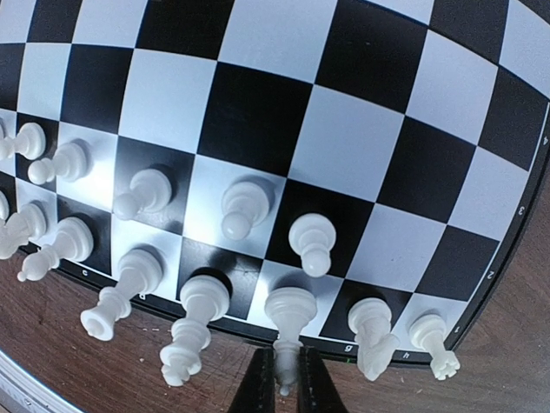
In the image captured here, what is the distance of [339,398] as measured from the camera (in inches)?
2.46

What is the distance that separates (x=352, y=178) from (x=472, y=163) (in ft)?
0.154

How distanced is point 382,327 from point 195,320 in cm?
6.7

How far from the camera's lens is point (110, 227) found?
4.22 inches

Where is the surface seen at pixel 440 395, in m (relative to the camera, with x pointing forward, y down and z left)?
(0.157, 0.135, -0.117)

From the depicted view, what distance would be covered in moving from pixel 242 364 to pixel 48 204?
0.429 ft

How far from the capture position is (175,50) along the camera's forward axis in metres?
0.084

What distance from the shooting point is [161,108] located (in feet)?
0.298

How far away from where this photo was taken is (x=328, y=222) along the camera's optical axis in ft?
0.317

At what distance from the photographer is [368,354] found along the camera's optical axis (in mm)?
90

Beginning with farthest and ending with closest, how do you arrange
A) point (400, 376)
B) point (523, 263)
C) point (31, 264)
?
point (400, 376)
point (523, 263)
point (31, 264)

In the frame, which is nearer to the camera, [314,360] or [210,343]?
[314,360]

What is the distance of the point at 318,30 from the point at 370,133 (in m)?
0.037

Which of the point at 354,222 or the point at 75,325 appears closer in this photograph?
the point at 354,222

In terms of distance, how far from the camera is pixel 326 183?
0.096 metres

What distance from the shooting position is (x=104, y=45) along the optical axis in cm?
8.4

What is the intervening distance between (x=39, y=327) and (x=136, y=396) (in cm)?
9.2

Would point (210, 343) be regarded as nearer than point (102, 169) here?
No

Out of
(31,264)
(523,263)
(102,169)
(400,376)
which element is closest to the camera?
(31,264)

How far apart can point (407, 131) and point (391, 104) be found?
0.035 feet

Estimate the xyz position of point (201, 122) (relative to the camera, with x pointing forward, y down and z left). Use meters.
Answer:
(0.092, -0.027, 0.024)

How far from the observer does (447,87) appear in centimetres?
8.2

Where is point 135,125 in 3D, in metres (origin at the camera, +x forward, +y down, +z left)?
(0.093, -0.028, 0.049)
